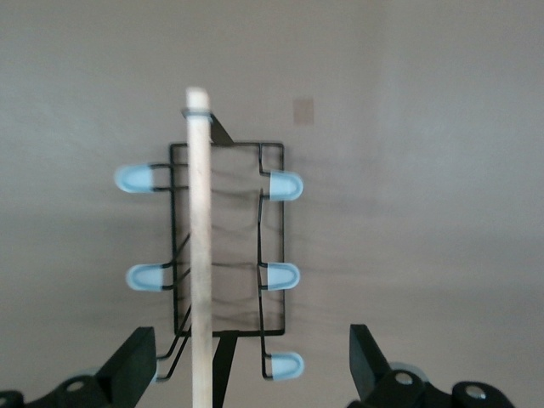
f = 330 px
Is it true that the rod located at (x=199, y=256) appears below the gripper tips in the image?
no
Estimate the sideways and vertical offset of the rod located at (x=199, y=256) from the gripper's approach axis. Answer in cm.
left: 3.8 centimeters, then up: 2.7 centimeters
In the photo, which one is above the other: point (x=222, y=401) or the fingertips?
the fingertips
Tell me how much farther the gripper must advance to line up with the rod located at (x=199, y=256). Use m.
0.049 meters
